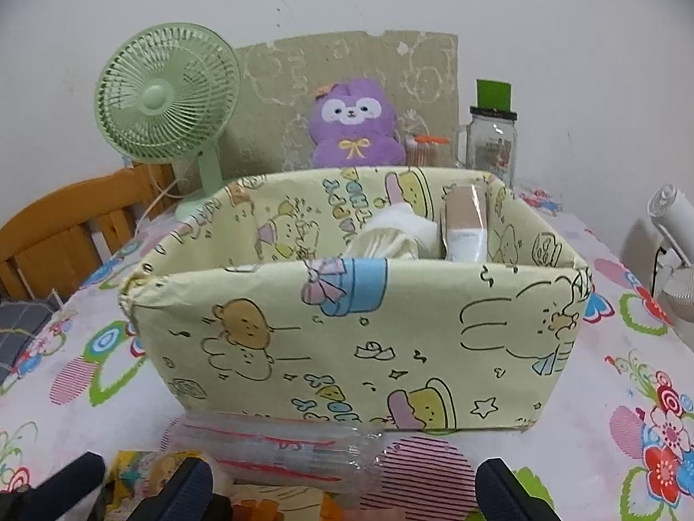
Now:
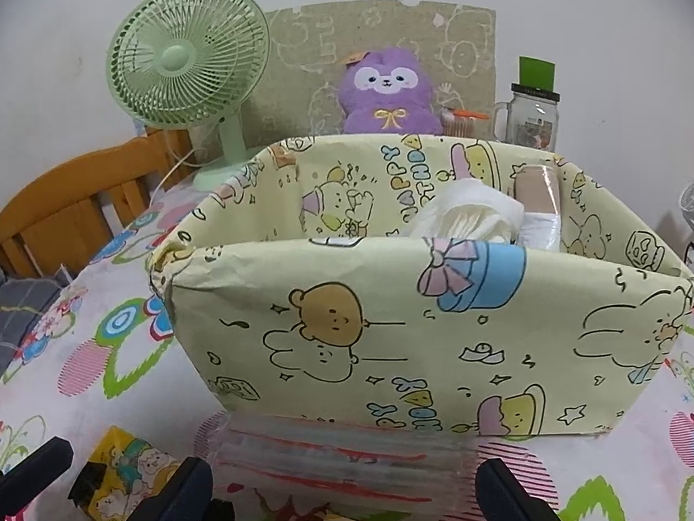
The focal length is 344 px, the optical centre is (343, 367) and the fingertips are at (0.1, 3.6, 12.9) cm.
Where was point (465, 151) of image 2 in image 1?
[397, 178]
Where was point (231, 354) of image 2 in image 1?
[181, 358]
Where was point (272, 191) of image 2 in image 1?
[229, 225]
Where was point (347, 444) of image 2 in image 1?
[275, 434]
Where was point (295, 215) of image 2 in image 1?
[251, 246]
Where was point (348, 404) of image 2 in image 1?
[276, 400]
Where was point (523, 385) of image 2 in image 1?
[423, 379]
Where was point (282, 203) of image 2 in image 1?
[238, 236]
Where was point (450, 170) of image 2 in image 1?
[385, 197]
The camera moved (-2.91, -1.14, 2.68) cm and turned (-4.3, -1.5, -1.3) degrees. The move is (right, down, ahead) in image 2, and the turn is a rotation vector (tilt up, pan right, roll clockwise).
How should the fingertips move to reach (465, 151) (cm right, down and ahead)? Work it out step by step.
In image 1: (397, 178)
Lens distortion: too large to triangulate
Depth: about 17.2 cm
Right of the camera: about 7.6 cm
Down from the camera: about -13.3 cm
From the fingertips = (right, down, depth) - fingertips = (7.6, -13.3, 17.2) - (0.1, 3.6, 12.9) = (7.5, -16.9, 4.3) cm
Between the fingers? no
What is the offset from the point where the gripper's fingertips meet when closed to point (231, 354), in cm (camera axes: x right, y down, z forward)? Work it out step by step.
In image 1: (181, 358)
Lens distortion: too large to triangulate
Depth: about 11.3 cm
Right of the camera = (x - centre x) * depth / focal length = (231 - 343) * 11.3 / 344 = -3.7 cm
Down from the camera = (y - centre y) * depth / focal length = (354 - 367) * 11.3 / 344 = -0.4 cm
From the fingertips = (right, down, depth) - fingertips = (-3.7, -0.4, 11.3) - (0.1, 3.6, 12.9) = (-3.8, -4.0, -1.6) cm
Between the fingers? no
